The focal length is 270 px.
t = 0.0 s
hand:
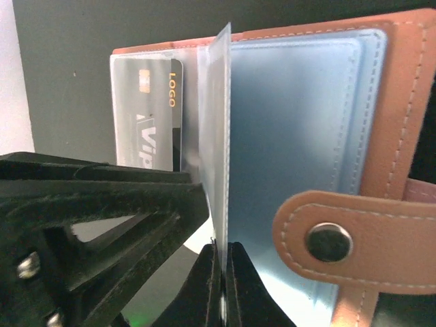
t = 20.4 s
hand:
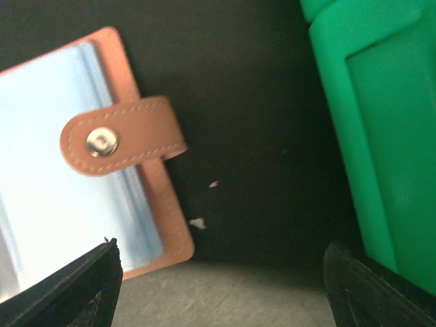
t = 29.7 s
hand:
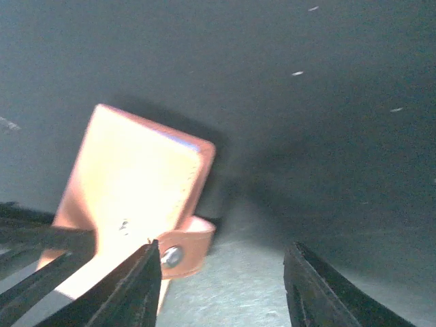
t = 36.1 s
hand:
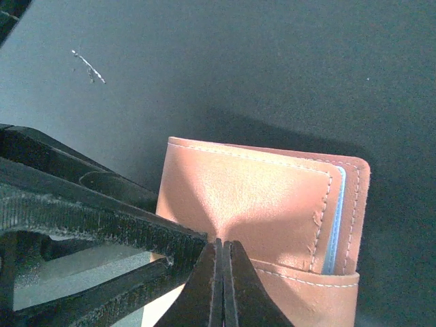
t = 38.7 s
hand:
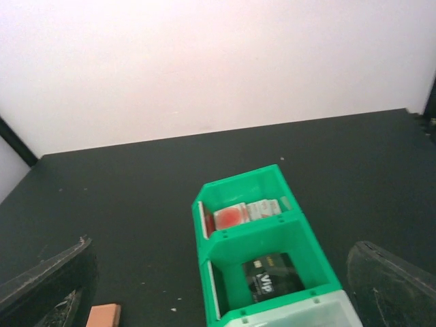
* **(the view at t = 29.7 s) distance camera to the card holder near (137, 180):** 13.5 centimeters.
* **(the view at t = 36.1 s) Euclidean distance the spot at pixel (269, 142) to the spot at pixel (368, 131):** 3.5 centimeters.
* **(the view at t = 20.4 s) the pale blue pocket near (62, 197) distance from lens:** 11.2 centimeters.
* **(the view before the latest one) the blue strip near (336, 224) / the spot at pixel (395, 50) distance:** 6.2 centimeters.
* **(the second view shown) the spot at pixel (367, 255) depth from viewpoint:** 8.7 centimeters.
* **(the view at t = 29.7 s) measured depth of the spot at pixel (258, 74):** 13.7 centimeters.
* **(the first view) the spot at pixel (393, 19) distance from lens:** 6.5 centimeters.
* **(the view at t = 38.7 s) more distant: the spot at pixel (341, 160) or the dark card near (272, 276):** The spot at pixel (341, 160).
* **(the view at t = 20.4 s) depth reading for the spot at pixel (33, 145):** 11.2 centimeters.
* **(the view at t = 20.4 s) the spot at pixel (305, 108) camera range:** 10.8 centimeters.
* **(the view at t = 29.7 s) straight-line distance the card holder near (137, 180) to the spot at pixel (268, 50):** 9.4 centimeters.
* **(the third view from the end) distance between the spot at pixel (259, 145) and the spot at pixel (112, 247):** 9.5 centimeters.
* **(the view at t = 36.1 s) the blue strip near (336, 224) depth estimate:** 8.5 centimeters.
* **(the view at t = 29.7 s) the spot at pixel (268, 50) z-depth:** 13.6 centimeters.
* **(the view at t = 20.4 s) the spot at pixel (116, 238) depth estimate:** 10.8 centimeters.
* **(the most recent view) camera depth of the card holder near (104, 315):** 42.3 centimeters.
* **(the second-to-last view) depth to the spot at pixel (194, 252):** 9.6 centimeters.
